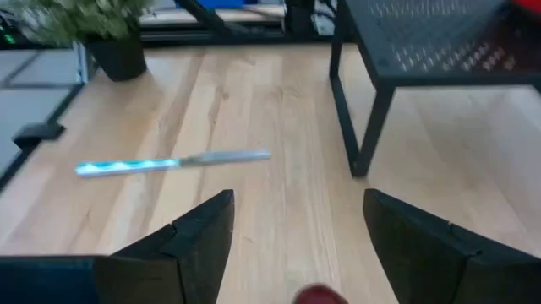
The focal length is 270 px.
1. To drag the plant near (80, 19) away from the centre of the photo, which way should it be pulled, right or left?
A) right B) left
B)
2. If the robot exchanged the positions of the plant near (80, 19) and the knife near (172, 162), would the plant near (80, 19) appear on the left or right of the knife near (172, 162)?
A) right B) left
A)
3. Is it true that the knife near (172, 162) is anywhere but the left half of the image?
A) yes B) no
B)
